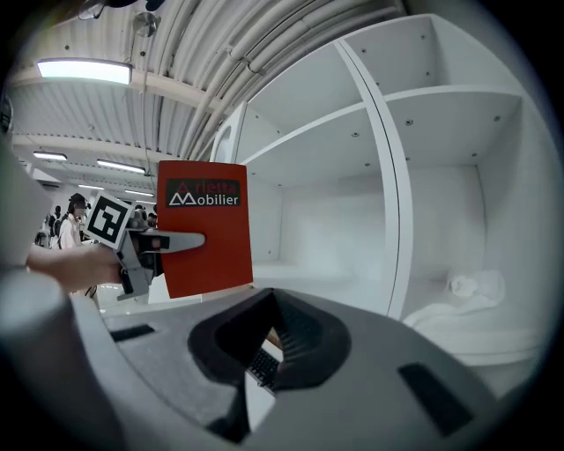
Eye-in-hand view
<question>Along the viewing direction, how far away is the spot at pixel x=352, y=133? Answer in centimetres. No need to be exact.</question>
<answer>About 20 centimetres.</answer>
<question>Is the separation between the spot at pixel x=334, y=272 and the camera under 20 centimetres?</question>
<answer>no</answer>
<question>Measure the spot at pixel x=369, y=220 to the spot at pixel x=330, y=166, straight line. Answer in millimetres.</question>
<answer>About 189 millimetres apart.</answer>
